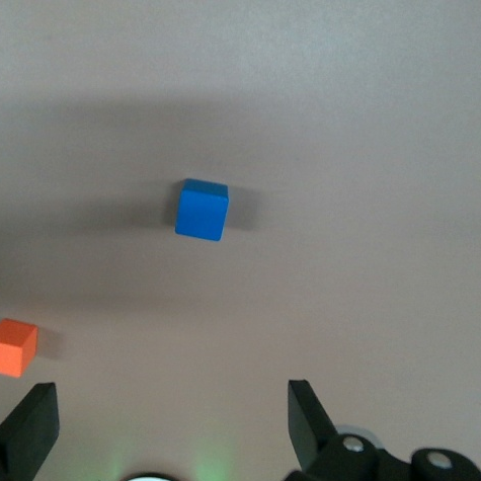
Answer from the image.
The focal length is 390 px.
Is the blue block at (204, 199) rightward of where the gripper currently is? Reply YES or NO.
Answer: YES.
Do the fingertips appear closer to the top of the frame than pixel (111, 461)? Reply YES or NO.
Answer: YES.
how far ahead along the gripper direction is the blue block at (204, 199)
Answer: 0.250 meters.
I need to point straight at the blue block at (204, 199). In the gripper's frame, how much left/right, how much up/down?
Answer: 0.018 meters to the right and 0.077 meters up.
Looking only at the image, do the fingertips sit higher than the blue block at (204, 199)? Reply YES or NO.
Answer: NO.
